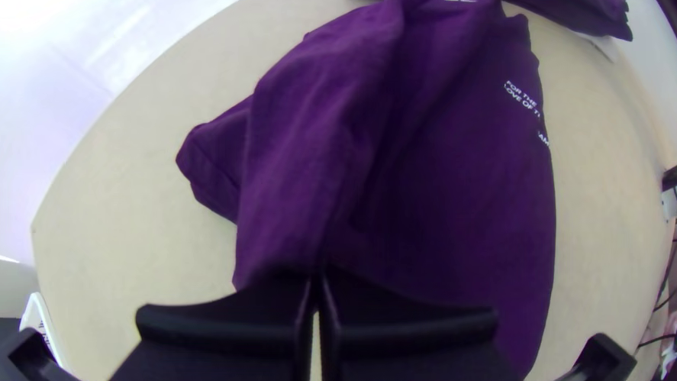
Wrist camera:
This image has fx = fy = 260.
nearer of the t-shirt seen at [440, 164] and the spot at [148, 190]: the t-shirt seen at [440, 164]
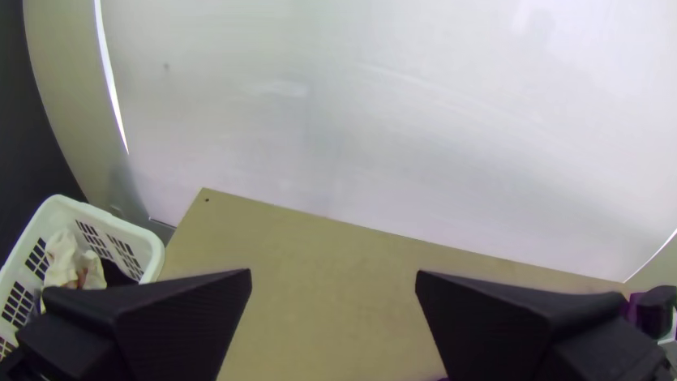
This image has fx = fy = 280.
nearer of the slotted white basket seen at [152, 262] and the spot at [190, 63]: the slotted white basket seen at [152, 262]
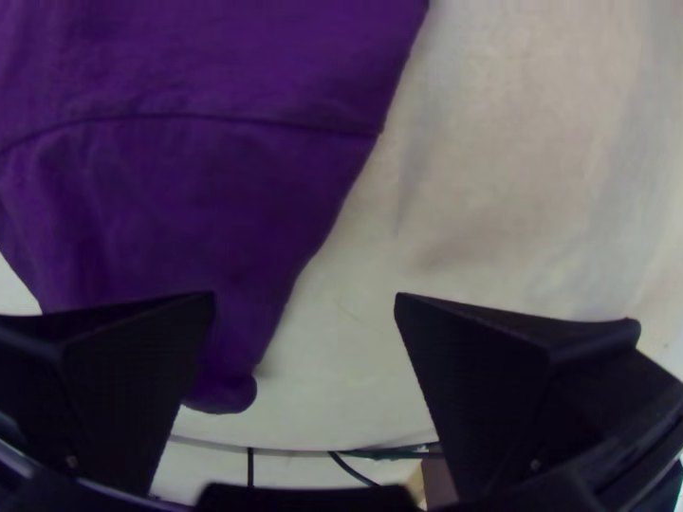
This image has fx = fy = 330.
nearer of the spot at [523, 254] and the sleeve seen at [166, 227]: the sleeve seen at [166, 227]
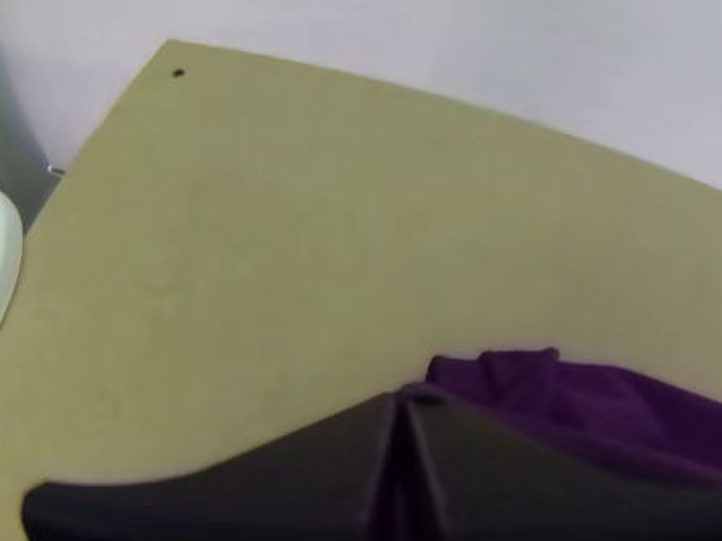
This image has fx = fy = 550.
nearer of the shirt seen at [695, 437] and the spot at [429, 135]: the shirt seen at [695, 437]
